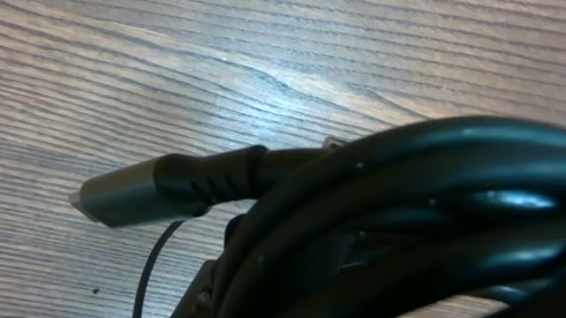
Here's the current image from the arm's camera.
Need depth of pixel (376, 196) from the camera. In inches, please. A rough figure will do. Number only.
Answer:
3
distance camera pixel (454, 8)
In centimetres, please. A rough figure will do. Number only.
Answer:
24
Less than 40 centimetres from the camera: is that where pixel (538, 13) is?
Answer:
Yes
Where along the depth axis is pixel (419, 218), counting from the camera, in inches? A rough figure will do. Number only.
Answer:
3
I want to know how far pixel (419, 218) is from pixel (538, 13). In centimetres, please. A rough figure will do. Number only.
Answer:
25
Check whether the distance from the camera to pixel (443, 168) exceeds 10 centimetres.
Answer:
No
